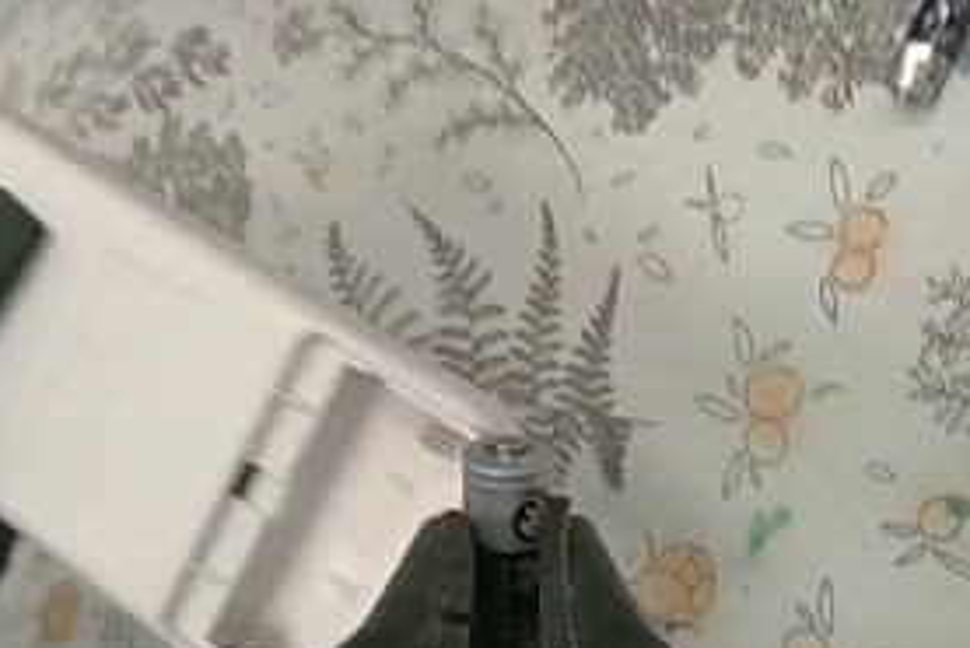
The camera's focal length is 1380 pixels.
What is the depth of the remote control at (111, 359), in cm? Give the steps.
True size ≈ 5.3 cm
Endpoints: (5, 519), (200, 227)
Size in the image = √((200 - 5)² + (519 - 227)²) = 351 px
Distance = focal length · true size / size in the image = 1380 · 5.3 / 351 = 20.8 cm
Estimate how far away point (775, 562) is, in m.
0.27
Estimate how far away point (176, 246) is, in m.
0.20
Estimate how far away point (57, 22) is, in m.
0.48
